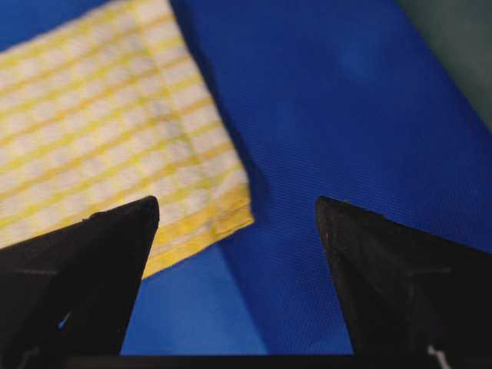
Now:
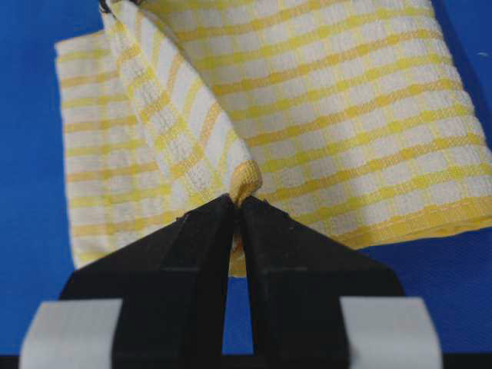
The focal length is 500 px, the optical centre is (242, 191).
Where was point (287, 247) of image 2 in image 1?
on the gripper
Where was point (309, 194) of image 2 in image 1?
out of view
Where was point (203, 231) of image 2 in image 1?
on the gripper
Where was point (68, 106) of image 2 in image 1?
out of view
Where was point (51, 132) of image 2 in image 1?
out of view
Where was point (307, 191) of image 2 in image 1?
out of view
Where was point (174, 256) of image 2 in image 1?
on the gripper
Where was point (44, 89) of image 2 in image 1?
out of view
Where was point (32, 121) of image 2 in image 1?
out of view
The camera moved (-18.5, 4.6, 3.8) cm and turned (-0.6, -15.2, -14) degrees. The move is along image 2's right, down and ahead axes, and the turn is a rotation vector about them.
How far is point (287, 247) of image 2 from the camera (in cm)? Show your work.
Match in image 1: it moves with the camera, so can't triangulate
Depth: about 9.9 cm
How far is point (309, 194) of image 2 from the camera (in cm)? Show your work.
Match in image 1: out of view, so can't triangulate
Depth: about 20.6 cm
